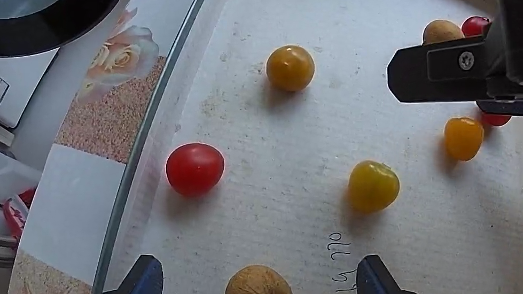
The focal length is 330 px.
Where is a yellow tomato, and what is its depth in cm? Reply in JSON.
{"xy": [373, 185], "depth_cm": 12.7}
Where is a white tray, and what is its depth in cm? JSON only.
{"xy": [476, 236], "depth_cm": 13.9}
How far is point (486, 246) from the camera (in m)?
0.14
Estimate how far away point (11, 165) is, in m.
0.58
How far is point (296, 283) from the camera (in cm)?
13.4
